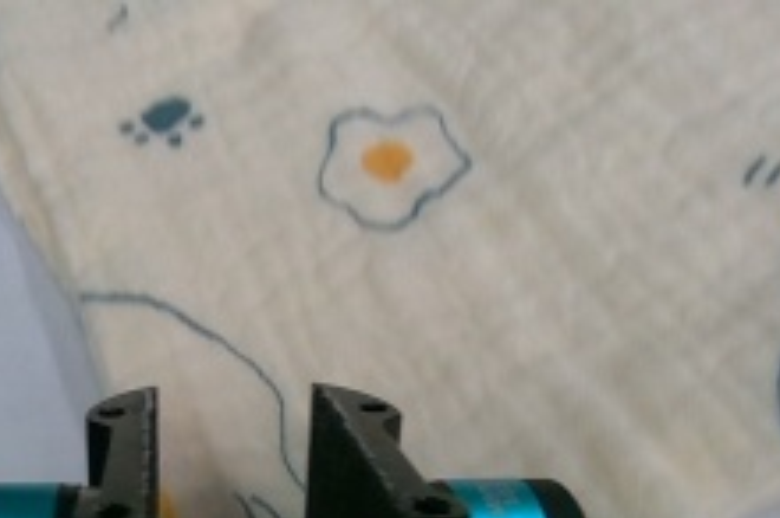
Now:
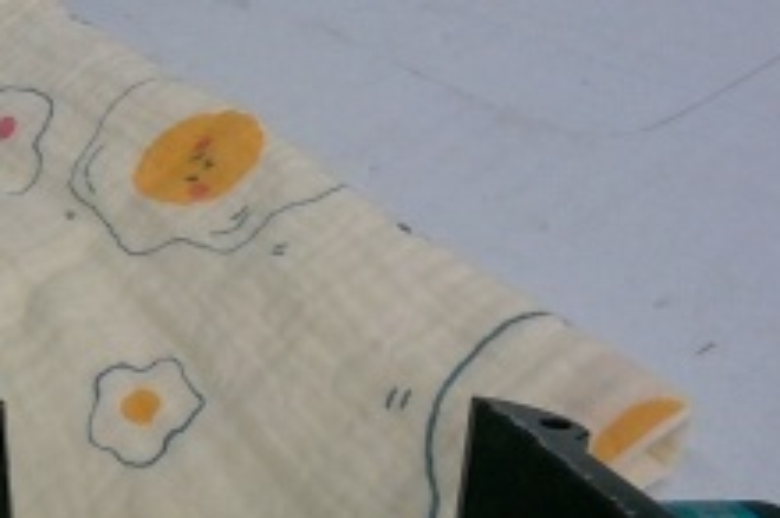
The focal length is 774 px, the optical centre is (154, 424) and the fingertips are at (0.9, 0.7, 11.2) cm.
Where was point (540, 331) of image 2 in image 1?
out of view
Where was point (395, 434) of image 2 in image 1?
[753, 217]
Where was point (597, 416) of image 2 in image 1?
out of view
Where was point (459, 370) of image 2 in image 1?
out of view
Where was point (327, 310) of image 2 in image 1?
[668, 55]
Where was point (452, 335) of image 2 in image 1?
out of view
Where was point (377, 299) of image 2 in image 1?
[747, 43]
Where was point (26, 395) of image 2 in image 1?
[242, 136]
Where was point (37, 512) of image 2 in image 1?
[249, 269]
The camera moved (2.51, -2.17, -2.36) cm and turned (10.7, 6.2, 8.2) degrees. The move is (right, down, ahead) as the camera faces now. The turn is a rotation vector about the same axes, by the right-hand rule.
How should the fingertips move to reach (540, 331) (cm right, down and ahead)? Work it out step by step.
Match in image 1: out of view, so can't triangulate
Depth ≈ 14.6 cm
Right of the camera = (x - centre x) · depth / focal length = (540 - 154) · 14.6 / 774 = 7.3 cm
Down from the camera = (y - centre y) · depth / focal length = (331 - 424) · 14.6 / 774 = -1.8 cm
From the fingertips = (right, down, depth) - fingertips = (7.3, -1.8, 14.6) - (0.9, 0.7, 11.2) = (6.4, -2.5, 3.4) cm
Between the fingers? no
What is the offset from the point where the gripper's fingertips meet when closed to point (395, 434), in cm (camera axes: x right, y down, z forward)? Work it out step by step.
Match in image 1: (753, 217)
Lens distortion: small
Corrected for the turn = (753, 217) rotated by (-10.7, -6.2, -8.2) degrees = (589, 307)
Disparity in x = 589 - 395 = 194 px
Pixels from centre = 589 - 154 = 435 px
Depth = (focal length · move right - pixels from centre · move ahead) / disparity = (774 · 2.51 - 435 · (-2.36)) / 194 = (1942.74 - (-1026.6)) / 194 = 2969.34 / 194 = 15.3 cm
Right of the camera = (x - centre x) · depth / focal length = (395 - 154) · 15.3 / 774 = 4.8 cm
Down from the camera = (y - centre y) · depth / focal length = (434 - 424) · 15.3 / 774 = 0.2 cm
From the fingertips = (right, down, depth) - fingertips = (4.8, 0.2, 15.3) - (0.9, 0.7, 11.2) = (3.9, -0.5, 4.1) cm
Between the fingers? no
